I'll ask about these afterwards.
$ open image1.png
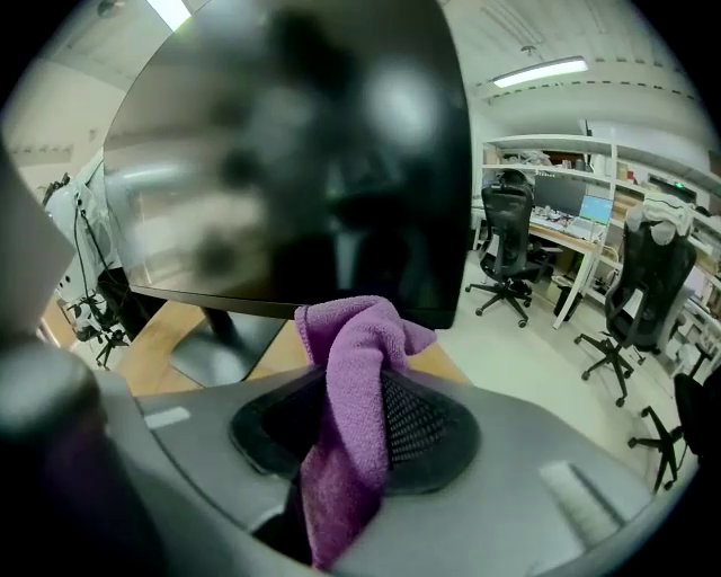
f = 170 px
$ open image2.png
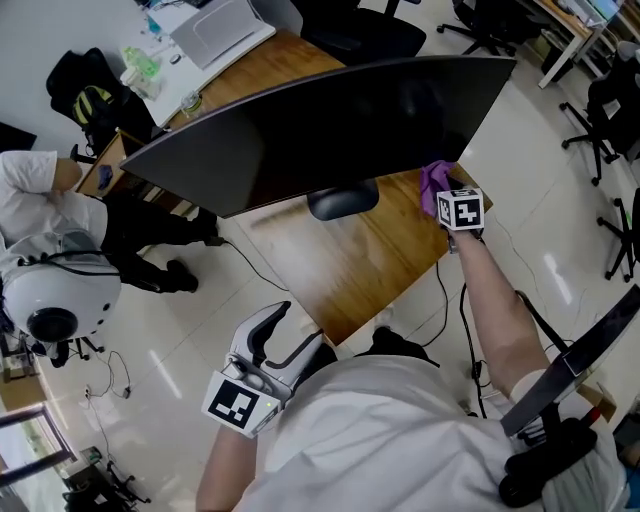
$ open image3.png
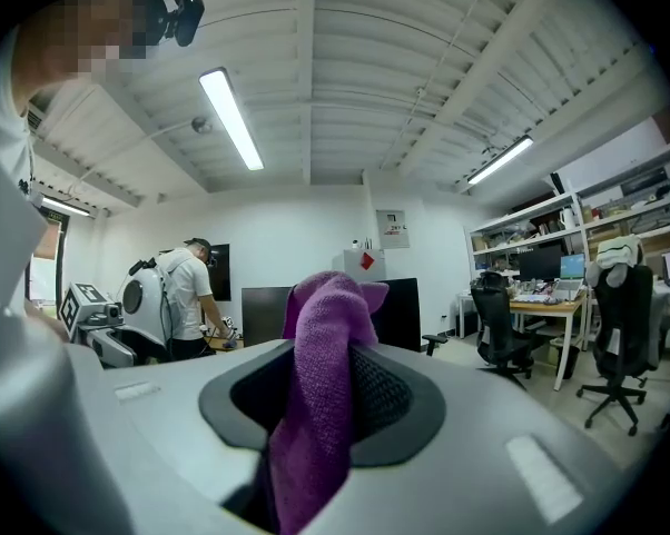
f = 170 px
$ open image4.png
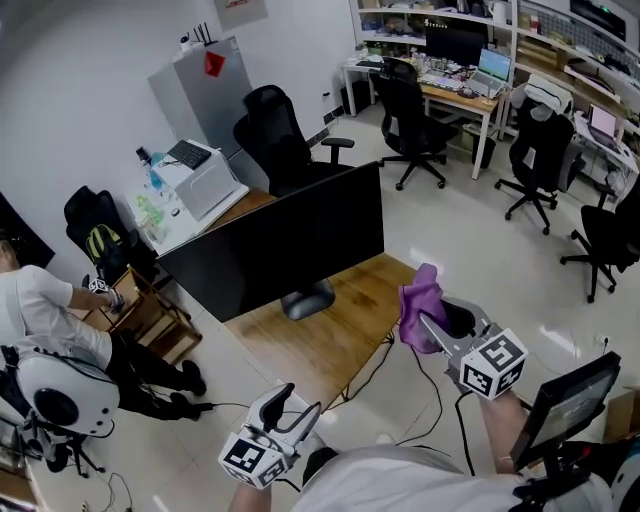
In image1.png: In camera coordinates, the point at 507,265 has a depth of 91.0 centimeters.
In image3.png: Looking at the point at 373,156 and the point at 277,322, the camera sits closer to the point at 277,322.
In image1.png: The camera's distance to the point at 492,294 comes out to 143.9 centimeters.
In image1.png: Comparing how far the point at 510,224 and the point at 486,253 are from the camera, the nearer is the point at 510,224.
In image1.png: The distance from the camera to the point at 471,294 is 148.2 centimeters.
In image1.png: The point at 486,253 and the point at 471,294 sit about 56.8 centimeters from each other.
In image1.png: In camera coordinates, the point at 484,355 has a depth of 91.8 centimeters.
